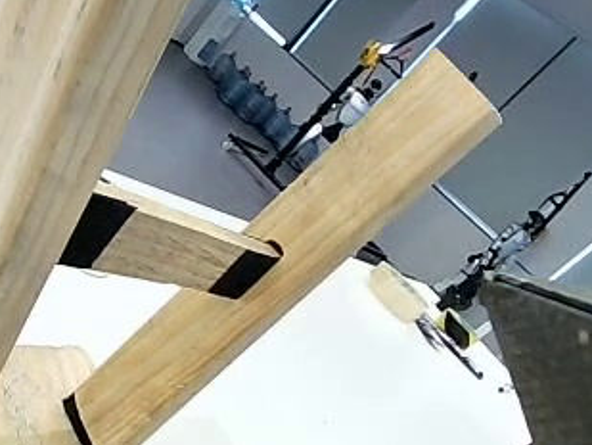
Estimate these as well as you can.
[request] Let me know the depth of pixel (550, 304).
(A) 1.8 cm
(B) 18.2 cm
(C) 3.9 cm
(D) 8.4 cm
[reply] (D) 8.4 cm
[request] I want to know how far pixel (320, 202) is from pixel (25, 275).
(A) 12.0 cm
(B) 25.0 cm
[reply] (A) 12.0 cm
[request] Along the viewing direction, how far away is pixel (355, 190)?
(A) 22.7 cm
(B) 45.2 cm
(C) 90.1 cm
(D) 11.4 cm
[reply] (A) 22.7 cm
[request] Quick one: pixel (320, 202) nearer the lens than pixel (92, 73)?
(A) Yes
(B) No
[reply] (B) No
[request] Which object has the greater depth, pixel (45, 85) or pixel (361, 194)?
(A) pixel (45, 85)
(B) pixel (361, 194)
[reply] (B) pixel (361, 194)
